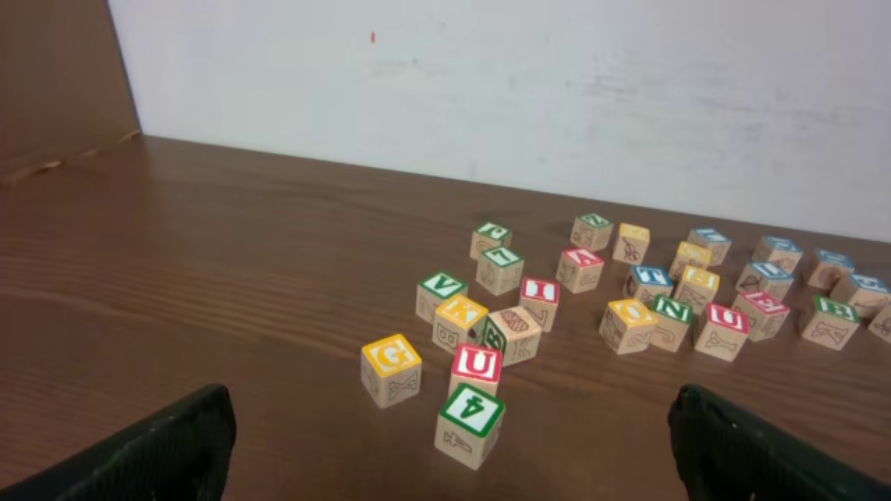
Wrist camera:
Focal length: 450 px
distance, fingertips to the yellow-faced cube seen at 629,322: 28.4 cm.
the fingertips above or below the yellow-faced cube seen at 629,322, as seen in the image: Below.
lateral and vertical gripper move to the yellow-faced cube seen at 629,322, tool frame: Right 13.7 cm / down 12.7 cm.
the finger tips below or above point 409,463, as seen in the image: Above.
